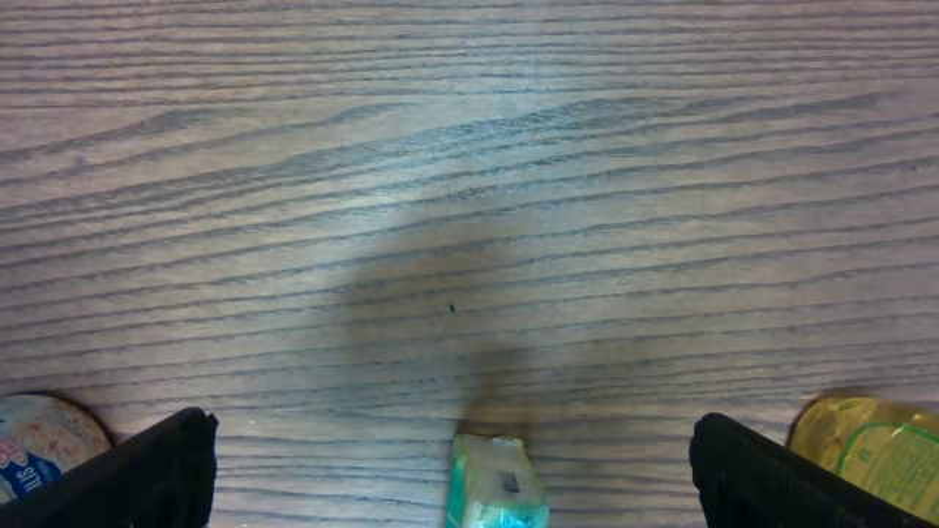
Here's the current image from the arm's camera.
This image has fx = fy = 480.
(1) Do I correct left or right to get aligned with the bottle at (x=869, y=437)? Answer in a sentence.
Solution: The side of the gripper that the bottle at (x=869, y=437) is on is the right.
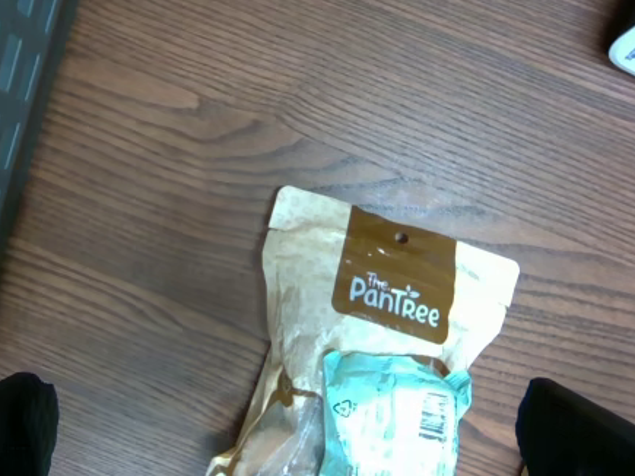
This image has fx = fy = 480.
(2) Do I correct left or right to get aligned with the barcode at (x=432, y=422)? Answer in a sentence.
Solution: The side of the gripper that the barcode at (x=432, y=422) is on is the right.
